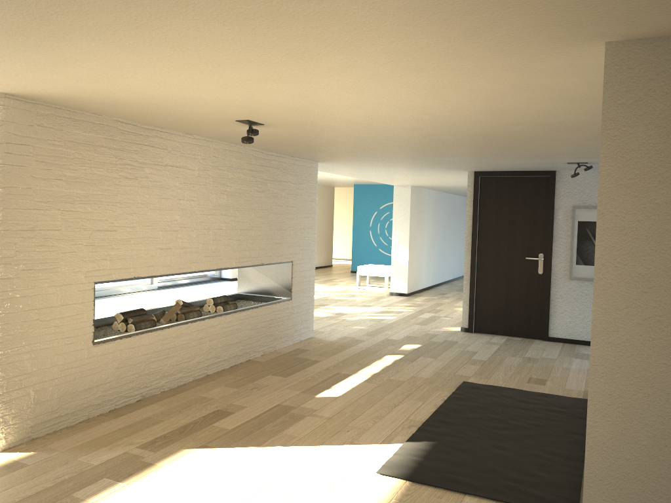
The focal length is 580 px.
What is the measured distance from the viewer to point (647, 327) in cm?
191

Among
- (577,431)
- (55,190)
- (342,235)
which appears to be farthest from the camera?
(342,235)

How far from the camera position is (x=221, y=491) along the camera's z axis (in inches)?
111

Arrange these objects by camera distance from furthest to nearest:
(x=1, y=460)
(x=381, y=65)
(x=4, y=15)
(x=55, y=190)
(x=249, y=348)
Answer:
(x=249, y=348)
(x=55, y=190)
(x=1, y=460)
(x=381, y=65)
(x=4, y=15)

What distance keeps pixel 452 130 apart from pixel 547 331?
144 inches

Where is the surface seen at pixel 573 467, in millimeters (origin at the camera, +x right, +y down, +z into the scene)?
(1303, 1225, 3177)

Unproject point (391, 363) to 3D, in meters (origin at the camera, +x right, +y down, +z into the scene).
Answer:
(0.52, 1.12, 5.41)

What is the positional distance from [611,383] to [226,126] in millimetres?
2981

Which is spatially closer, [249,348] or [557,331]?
[249,348]

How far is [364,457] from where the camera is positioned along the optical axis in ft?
10.7

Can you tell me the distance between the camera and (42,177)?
11.0 ft

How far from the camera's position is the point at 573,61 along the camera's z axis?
7.17 feet

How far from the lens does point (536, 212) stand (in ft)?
22.0

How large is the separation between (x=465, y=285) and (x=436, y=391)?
2.71 m

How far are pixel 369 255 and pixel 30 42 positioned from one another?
12269 millimetres

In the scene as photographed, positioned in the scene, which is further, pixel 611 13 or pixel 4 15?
pixel 4 15

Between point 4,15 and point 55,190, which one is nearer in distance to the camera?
point 4,15

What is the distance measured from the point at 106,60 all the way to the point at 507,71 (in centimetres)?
164

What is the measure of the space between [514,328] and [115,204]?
191 inches

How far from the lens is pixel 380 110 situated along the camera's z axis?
10.8 ft

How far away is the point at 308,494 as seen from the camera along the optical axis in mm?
2802

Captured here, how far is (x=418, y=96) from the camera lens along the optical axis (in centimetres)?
289

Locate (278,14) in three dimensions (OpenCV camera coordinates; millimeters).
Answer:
(-175, -702, 1773)
